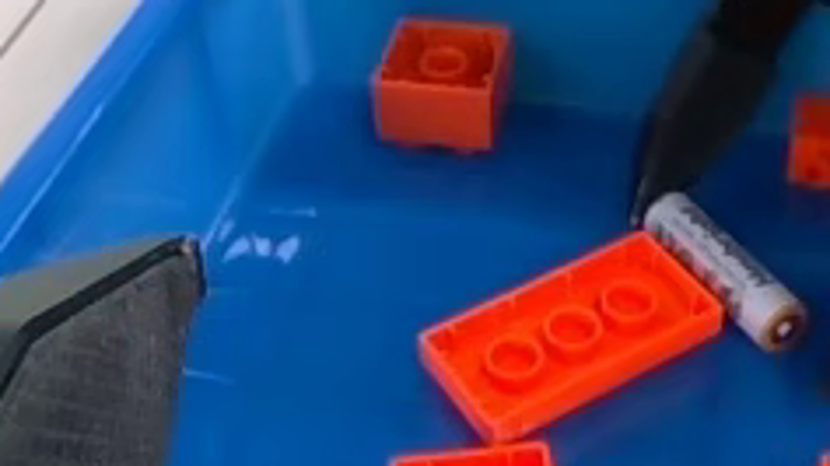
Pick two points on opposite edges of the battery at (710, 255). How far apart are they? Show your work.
Actual size ~ 4.7 cm
Opposite edges: (656, 201), (797, 342)
Size in the image = sqrt((797 - 656)**2 + (342 - 201)**2) = 199 px
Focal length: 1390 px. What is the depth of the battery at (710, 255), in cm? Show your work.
Distance from the camera = focal length * actual size / size in the image = 1390 * 4.7 / 199 = 32.8 cm
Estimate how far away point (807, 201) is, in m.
0.344
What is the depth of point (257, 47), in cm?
35.8
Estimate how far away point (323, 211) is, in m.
0.346
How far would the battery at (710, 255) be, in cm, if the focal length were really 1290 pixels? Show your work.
Distance from the camera = focal length * actual size / size in the image = 1290 * 4.7 / 199 = 30.5 cm
